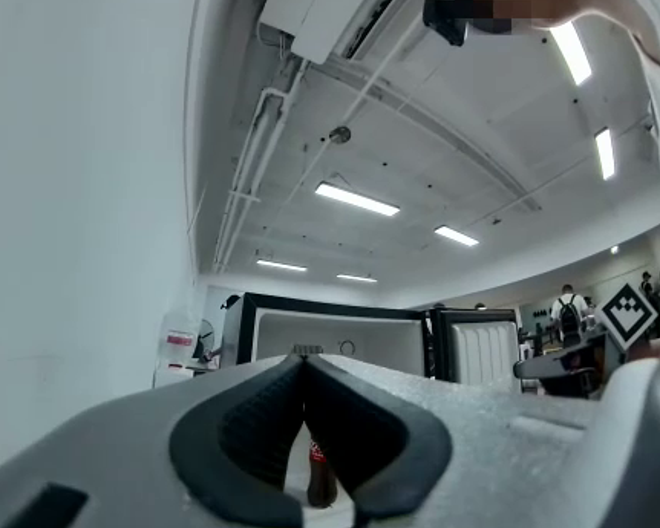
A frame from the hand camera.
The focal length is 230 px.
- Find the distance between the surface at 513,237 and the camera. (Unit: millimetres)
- It's about 4479 millimetres away.
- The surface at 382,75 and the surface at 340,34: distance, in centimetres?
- About 98.4 centimetres.
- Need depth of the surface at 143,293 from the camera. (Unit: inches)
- The depth is 37.1 inches.
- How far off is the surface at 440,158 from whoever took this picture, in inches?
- Somewhere near 114.7 inches.
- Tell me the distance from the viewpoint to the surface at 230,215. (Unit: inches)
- Somewhere near 111.6 inches.
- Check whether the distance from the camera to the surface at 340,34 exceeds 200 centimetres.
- no
